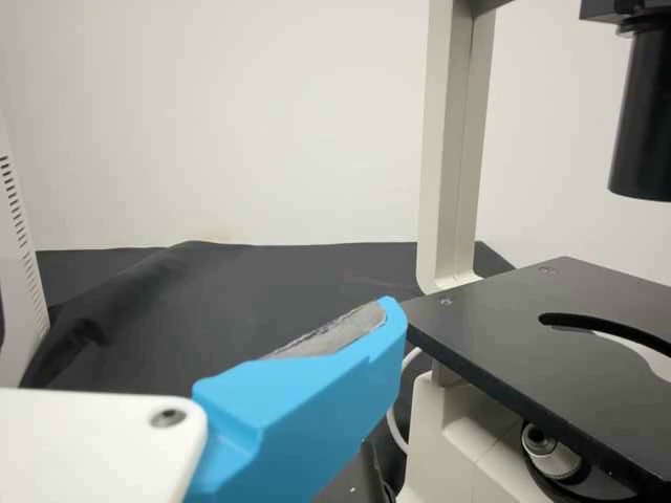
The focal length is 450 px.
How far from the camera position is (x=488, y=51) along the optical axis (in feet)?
1.078

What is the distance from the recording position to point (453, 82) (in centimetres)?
32.4

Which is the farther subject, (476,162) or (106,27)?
(106,27)

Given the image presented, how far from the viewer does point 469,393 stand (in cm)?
33.4

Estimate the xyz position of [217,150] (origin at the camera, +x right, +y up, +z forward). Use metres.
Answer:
(-0.198, 0.178, 0.799)

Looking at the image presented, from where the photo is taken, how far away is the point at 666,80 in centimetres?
20.8

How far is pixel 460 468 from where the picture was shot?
1.010 feet

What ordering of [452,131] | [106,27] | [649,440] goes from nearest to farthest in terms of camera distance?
1. [649,440]
2. [452,131]
3. [106,27]

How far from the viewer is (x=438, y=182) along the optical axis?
339mm

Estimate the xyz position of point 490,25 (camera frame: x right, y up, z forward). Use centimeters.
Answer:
(11.2, 15.9, 32.4)

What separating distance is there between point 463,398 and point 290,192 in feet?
1.825

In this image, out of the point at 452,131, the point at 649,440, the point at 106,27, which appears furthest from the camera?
the point at 106,27

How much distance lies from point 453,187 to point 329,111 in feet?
1.540

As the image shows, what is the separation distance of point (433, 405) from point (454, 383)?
2.2 cm

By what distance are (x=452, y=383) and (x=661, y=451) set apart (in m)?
0.144

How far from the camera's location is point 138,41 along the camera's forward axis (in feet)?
2.446

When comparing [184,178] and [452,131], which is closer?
[452,131]

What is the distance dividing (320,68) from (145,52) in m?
0.287

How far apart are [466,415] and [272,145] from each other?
0.584 m

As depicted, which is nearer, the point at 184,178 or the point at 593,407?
the point at 593,407

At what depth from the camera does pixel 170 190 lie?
83.0 centimetres

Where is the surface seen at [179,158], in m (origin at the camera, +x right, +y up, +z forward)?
(-0.267, 0.165, 0.808)

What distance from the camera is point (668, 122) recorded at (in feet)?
0.688
